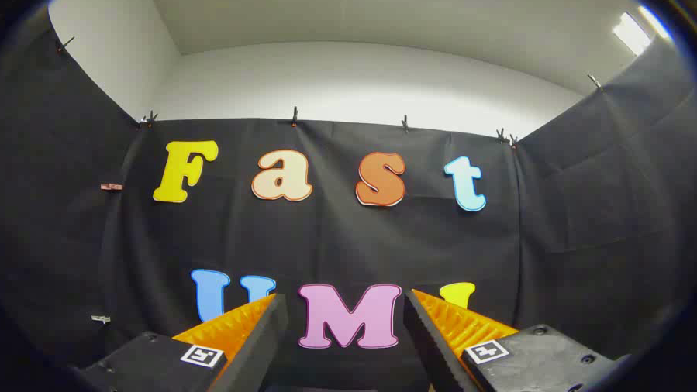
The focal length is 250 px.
At what distance from the camera does pixel (429, 183) appear? [centimetres] A rough figure will do. Reply in plain English.
Answer:
Pixel (429, 183) appears at a camera distance of 91 centimetres.
I'm checking: pixel (517, 122) further than 320 centimetres from the camera? Answer yes or no.
Answer:
no
Now find how far pixel (466, 201) is from pixel (504, 197). [centimetres] A rough figure will do. Reply in plain English.
Answer:
Measured point to point, pixel (504, 197) and pixel (466, 201) are 20 centimetres apart.
i need the depth for pixel (307, 149)
[centimetres] A rough figure will do. Reply in plain English.
Answer:
In camera coordinates, pixel (307, 149) has a depth of 90 centimetres.
Can you tell how far pixel (376, 49) is from the camera? [centimetres] A rough figure will do. Reply in plain English.
Answer:
The camera's distance to pixel (376, 49) comes out to 155 centimetres.
Would you say pixel (336, 344) or pixel (504, 197) is farther from the camera? Reply in plain English.
Answer:
Out of pixel (336, 344) and pixel (504, 197), the one further from the camera is pixel (504, 197).
